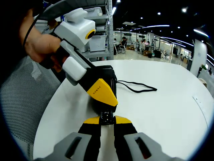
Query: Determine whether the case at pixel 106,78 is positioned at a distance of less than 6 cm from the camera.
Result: No
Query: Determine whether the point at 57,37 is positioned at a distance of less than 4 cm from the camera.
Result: No
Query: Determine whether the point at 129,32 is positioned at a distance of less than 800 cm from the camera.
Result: Yes
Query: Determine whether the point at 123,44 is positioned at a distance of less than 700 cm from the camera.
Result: Yes
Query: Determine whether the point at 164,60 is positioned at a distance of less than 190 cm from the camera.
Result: No
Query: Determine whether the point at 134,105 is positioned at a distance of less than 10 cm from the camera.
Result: No
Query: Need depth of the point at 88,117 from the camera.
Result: 13.8 cm, roughly.
